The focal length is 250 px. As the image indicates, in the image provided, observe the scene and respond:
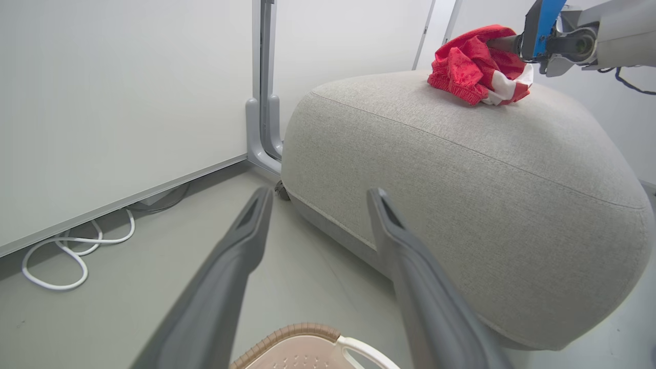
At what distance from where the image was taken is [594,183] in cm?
26.6

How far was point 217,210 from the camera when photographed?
640 mm

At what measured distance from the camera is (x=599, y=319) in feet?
0.902

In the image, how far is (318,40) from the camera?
0.776m

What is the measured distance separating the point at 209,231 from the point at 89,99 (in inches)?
13.22

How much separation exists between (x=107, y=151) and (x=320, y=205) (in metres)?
0.417

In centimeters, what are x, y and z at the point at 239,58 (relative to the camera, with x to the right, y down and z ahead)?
(-21.2, -28.5, 59.7)

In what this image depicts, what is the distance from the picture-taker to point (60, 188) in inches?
16.57

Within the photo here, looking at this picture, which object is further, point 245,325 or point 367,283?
point 367,283

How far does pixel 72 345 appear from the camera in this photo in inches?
13.87

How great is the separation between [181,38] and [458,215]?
0.580m

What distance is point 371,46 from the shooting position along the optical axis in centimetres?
103.5

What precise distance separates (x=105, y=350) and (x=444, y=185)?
1.806ft

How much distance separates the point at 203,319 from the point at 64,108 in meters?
0.534

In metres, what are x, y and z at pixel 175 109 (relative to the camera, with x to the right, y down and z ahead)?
(-0.326, -0.143, 0.529)

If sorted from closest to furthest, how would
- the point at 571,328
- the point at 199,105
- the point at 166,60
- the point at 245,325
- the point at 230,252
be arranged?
the point at 230,252
the point at 571,328
the point at 245,325
the point at 166,60
the point at 199,105

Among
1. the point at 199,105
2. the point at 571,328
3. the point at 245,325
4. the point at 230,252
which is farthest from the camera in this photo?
the point at 199,105

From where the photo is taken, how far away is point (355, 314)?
46.1 centimetres

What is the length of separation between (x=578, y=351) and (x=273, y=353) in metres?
0.576

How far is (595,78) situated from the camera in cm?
101.4

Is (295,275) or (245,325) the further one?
(295,275)

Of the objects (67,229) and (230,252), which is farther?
(67,229)

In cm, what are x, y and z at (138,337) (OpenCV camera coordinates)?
(-29.9, 25.5, 37.9)
